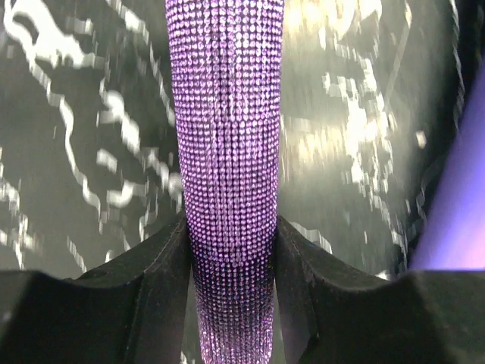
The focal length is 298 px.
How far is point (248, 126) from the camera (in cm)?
10.5
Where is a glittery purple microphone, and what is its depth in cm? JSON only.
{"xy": [227, 152], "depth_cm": 10.7}
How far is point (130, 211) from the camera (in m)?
0.17
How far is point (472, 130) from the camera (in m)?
0.13
